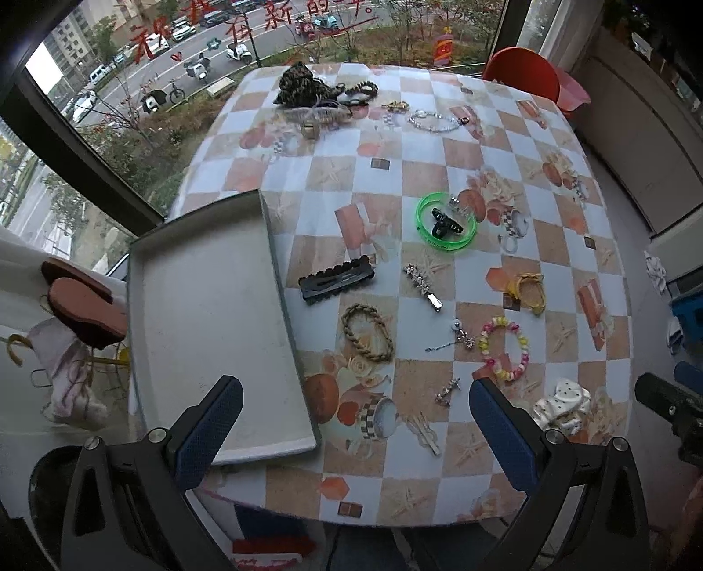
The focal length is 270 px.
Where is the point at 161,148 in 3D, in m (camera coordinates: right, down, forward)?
(-1.144, -0.903, 1.117)

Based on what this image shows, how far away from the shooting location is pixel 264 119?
0.369 meters

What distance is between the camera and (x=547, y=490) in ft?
0.139

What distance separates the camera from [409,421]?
0.841 feet

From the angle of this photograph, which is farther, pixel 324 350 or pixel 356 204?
pixel 356 204

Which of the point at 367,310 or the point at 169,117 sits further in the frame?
the point at 169,117

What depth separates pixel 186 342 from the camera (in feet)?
0.900

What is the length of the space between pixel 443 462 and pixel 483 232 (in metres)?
0.275

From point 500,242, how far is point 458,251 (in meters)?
0.064

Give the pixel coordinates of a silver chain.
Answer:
(433, 120)

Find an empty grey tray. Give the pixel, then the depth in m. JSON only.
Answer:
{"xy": [206, 307], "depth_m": 0.284}

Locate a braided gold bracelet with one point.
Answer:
(367, 331)

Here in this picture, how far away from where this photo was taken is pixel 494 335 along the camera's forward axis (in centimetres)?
27.5

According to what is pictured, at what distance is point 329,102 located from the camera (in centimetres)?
36.2

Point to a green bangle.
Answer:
(447, 247)

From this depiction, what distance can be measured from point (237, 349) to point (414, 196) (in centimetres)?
28.0

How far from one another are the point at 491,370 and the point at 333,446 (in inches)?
7.39

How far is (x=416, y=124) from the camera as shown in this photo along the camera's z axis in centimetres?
35.8

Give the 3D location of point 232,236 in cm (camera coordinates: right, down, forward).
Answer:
(-15.2, -7.9, 30.7)

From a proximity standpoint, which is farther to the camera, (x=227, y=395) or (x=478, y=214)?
(x=478, y=214)

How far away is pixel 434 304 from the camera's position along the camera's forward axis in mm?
282

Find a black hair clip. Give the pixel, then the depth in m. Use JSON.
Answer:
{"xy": [335, 281], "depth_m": 0.292}
